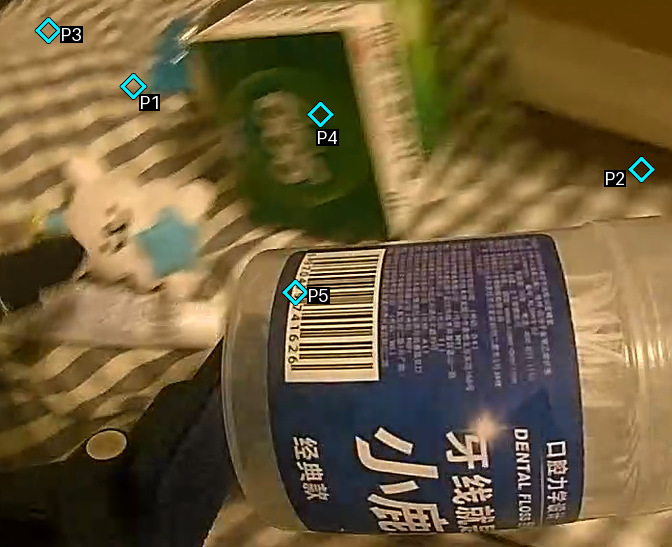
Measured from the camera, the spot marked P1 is 31.6 centimetres away.
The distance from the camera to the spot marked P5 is 10.7 centimetres.
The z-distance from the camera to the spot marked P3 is 31.7 centimetres.
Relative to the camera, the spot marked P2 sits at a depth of 22.7 centimetres.
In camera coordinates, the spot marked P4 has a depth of 21.8 centimetres.
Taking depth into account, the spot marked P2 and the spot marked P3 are 34.2 centimetres apart.
